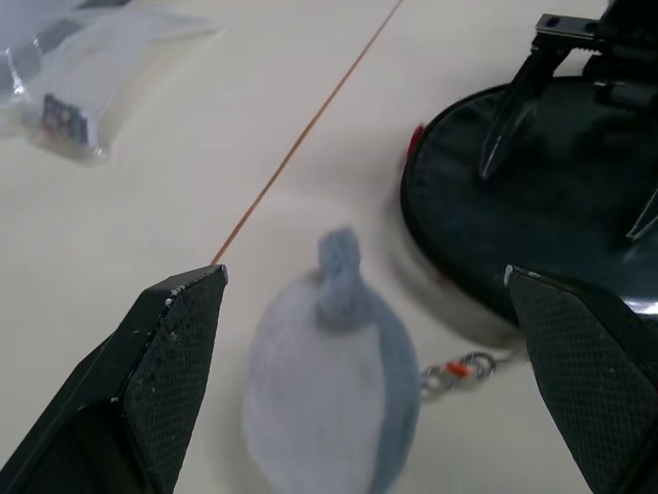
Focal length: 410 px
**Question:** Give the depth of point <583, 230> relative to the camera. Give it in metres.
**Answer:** Approximately 0.190 m.

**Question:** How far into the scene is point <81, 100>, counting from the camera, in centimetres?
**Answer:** 34.7 cm.

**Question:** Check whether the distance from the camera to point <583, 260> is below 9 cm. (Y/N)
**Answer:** N

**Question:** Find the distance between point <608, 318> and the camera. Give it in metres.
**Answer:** Estimated at 0.068 m.

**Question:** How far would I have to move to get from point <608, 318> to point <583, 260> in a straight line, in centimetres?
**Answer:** The distance is about 13.3 cm.

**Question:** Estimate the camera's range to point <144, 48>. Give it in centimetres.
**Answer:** Roughly 39.0 cm from the viewpoint.

